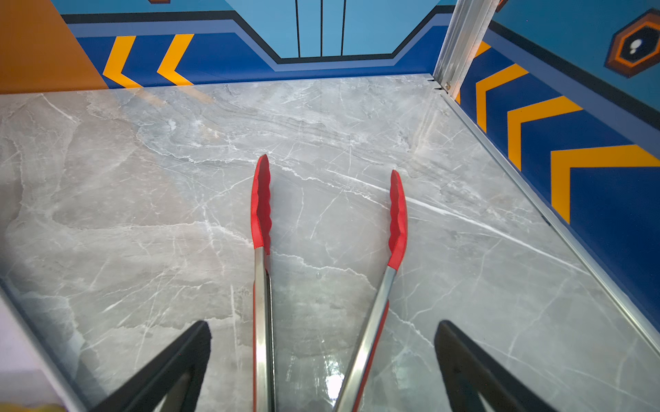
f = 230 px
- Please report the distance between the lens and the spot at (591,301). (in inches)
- 6.7 in
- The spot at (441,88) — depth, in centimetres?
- 38.9 cm
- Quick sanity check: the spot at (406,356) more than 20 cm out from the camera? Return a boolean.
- false
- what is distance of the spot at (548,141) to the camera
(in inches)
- 10.9 in
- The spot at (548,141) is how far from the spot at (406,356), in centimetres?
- 30.0 cm
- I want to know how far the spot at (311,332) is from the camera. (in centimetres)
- 15.5 cm
